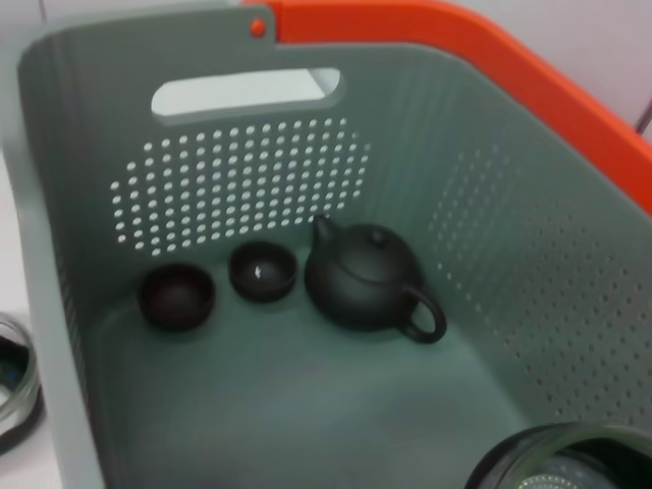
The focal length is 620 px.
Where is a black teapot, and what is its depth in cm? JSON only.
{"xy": [363, 272], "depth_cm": 40.3}
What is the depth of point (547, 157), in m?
0.333
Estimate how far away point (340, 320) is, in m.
0.411
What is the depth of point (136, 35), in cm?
28.9
